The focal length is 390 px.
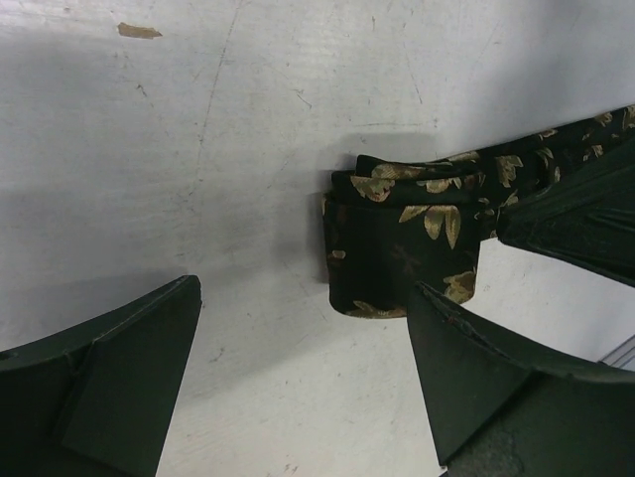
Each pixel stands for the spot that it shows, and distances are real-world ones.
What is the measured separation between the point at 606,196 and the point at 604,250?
0.03 m

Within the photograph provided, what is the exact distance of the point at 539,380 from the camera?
0.200 ft

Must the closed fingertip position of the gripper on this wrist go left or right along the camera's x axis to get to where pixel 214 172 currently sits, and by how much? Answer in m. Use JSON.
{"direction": "left", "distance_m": 0.033}

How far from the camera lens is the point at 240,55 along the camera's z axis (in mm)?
140

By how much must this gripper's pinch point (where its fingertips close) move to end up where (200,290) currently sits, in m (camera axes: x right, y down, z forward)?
(-0.040, 0.002, 0.005)

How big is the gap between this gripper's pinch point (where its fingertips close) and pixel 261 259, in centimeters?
3.2

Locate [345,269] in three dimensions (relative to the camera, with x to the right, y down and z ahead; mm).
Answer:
(13, 11, 167)

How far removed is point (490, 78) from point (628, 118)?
19.2cm

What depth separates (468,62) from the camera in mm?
206

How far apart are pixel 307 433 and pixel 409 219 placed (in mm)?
149

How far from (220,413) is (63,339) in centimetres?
12.1

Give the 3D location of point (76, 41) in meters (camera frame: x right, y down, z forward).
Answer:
(-0.070, -0.059, 0.113)

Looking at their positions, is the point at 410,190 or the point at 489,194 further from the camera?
the point at 489,194

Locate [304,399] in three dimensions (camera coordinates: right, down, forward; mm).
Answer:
(-6, 89, 220)

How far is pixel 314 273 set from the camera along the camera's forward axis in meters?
0.19

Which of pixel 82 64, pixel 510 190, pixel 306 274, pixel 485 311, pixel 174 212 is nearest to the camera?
pixel 82 64

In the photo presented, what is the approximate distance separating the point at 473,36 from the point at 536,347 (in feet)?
0.59

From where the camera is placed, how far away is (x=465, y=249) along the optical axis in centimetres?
17.5

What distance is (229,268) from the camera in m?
0.17

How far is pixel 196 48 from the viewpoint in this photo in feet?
0.43

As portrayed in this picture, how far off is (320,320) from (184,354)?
8.7 cm

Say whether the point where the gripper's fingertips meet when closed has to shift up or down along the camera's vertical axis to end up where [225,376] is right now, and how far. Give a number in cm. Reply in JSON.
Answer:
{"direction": "down", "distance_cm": 4.5}

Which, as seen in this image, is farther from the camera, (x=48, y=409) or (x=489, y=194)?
(x=489, y=194)

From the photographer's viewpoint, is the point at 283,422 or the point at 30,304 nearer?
the point at 30,304

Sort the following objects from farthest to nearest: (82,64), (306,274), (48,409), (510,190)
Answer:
(510,190), (306,274), (82,64), (48,409)

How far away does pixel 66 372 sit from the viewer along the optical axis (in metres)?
0.07

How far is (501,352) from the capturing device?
0.262ft
